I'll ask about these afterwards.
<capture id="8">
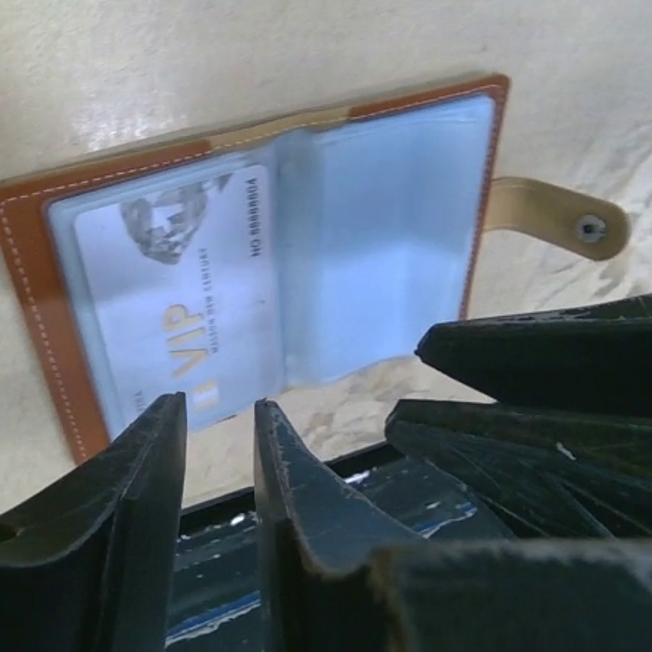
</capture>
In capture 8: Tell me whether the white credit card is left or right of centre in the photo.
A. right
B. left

B

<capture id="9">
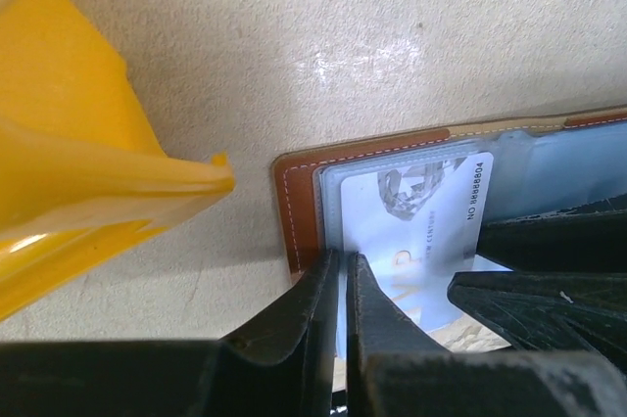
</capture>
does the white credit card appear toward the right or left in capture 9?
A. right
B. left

A

